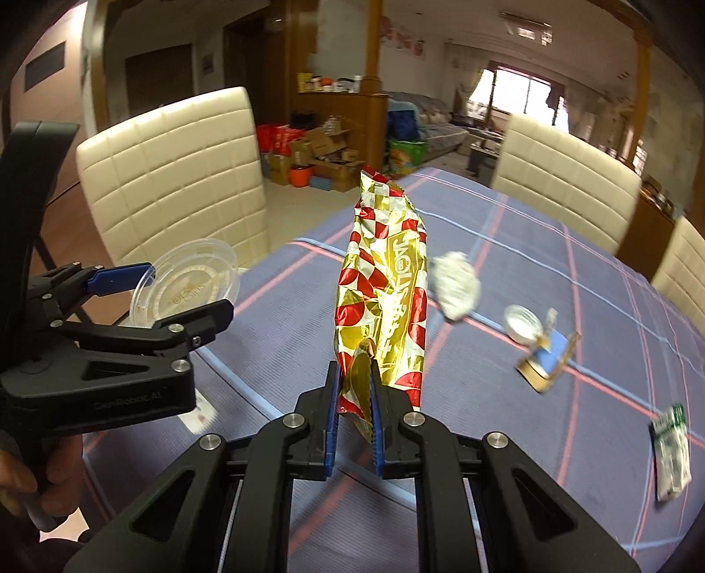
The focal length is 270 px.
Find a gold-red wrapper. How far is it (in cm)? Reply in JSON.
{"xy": [384, 300], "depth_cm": 15.4}
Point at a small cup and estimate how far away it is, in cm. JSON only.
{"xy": [522, 331], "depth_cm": 21.4}
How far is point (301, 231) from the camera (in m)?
1.750
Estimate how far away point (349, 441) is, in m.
0.157
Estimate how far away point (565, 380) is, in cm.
18.5
